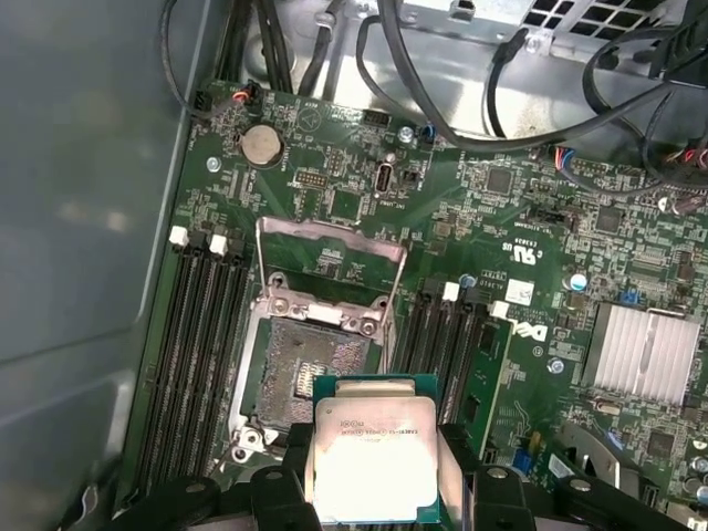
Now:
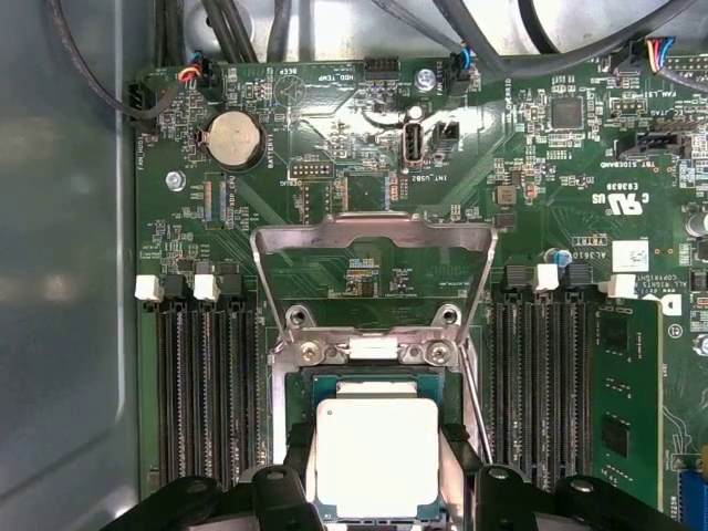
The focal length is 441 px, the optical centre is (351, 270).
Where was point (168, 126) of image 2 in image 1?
[217, 124]
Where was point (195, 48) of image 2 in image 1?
[248, 67]
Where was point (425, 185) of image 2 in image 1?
[388, 209]
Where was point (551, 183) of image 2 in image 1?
[476, 228]
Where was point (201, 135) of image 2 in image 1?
[239, 137]
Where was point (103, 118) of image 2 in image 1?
[172, 108]
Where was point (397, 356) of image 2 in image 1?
[340, 323]
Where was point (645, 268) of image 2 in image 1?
[527, 303]
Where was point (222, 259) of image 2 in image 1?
[234, 227]
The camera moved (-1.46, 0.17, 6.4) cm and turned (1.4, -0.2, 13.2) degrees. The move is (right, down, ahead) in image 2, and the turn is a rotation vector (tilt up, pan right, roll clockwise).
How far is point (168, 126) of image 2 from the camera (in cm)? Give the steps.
Match in image 1: (217, 124)
Lens distortion: small
With the camera's turn undone = (217, 124) rotated by (-1.4, 0.2, -13.2) degrees = (191, 170)
Shift in y = 170 − 126 = 44 px
Pixels from centre = 170 − 270 = -100 px
Depth = (focal length × move down − pixels from centre × move ahead) ÷ shift = (441 × 0.17 − (-100) × 6.4) ÷ 44 = (74.97 − (-640)) ÷ 44 = 714.97 ÷ 44 = 16.2 cm
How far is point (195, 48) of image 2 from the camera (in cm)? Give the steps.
Match in image 1: (248, 67)
Lens distortion: small
With the camera's turn undone = (248, 67) rotated by (-1.4, 0.2, -13.2) degrees = (209, 108)
Shift in y = 108 − 48 = 60 px
Pixels from centre = 108 − 270 = -162 px
Depth = (focal length × move down − pixels from centre × move ahead) ÷ shift = (441 × 0.17 − (-162) × 6.4) ÷ 60 = (74.97 − (-1036.8)) ÷ 60 = 1111.77 ÷ 60 = 18.5 cm
